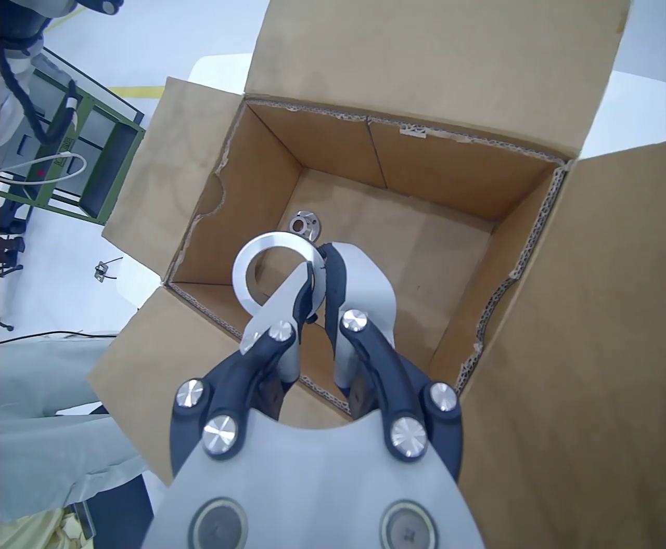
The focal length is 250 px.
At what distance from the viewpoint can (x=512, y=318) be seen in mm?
155

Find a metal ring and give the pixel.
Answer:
(241, 275)

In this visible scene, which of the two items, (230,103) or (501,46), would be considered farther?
(230,103)

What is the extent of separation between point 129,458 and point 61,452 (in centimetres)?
15.5

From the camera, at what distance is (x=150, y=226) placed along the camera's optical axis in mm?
294

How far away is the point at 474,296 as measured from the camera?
247 mm

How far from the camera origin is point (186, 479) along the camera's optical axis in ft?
0.174

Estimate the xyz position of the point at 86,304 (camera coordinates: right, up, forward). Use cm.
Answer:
(-168.6, -26.7, 169.8)

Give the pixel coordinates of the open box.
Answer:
(426, 172)

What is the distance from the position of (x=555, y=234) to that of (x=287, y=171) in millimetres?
329

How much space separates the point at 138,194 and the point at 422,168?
33.6 cm

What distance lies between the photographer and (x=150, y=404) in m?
0.216

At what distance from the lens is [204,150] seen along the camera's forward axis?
279 mm

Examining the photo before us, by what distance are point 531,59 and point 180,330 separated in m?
0.362

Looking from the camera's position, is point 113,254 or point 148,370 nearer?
point 148,370

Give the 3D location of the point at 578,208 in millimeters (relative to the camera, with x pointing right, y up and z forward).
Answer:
(155, 36, 139)

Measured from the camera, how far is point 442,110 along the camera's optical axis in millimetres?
178

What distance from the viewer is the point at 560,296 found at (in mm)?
131

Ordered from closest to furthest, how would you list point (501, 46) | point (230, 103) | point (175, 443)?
1. point (175, 443)
2. point (501, 46)
3. point (230, 103)
